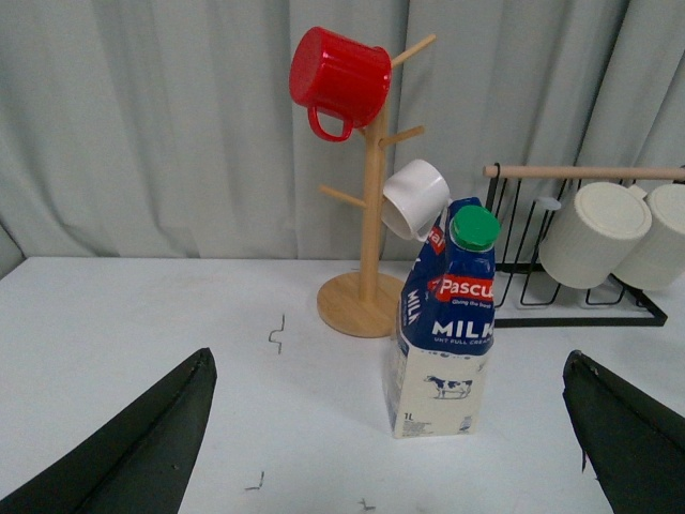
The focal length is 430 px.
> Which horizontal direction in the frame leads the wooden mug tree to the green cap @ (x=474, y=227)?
right
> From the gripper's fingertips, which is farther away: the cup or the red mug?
cup
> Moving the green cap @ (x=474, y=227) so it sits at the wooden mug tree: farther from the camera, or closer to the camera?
farther
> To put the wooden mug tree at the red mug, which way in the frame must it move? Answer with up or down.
up
